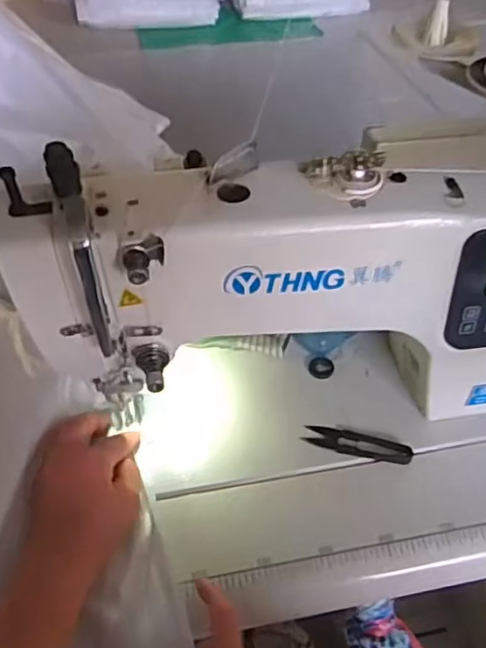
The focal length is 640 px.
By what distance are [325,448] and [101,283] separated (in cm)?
24.9

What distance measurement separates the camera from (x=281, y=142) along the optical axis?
2845 millimetres

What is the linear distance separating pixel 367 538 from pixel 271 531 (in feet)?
0.26

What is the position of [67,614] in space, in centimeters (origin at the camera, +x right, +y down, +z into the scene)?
(-11.9, 19.9, 42.6)

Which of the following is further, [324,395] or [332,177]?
[324,395]

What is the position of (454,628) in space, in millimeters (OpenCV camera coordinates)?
(399, 575, 1109)

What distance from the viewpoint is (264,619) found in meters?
0.47

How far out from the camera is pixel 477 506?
1.698 feet

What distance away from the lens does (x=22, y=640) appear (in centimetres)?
40.6

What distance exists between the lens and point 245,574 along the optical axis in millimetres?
488

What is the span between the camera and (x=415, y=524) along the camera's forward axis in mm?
511

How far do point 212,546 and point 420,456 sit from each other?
20.1 cm

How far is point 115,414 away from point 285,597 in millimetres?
226

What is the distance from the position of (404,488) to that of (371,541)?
59mm

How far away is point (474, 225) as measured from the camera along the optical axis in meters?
0.44

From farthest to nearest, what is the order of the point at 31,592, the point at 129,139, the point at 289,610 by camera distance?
1. the point at 129,139
2. the point at 289,610
3. the point at 31,592

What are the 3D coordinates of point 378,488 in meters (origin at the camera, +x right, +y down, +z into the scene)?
(0.118, 0.143, 0.533)

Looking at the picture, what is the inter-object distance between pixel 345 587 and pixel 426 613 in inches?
30.83

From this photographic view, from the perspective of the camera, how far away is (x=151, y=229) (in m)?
0.42

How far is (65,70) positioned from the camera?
1.30 meters

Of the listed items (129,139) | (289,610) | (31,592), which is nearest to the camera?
(31,592)

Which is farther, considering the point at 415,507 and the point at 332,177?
the point at 415,507
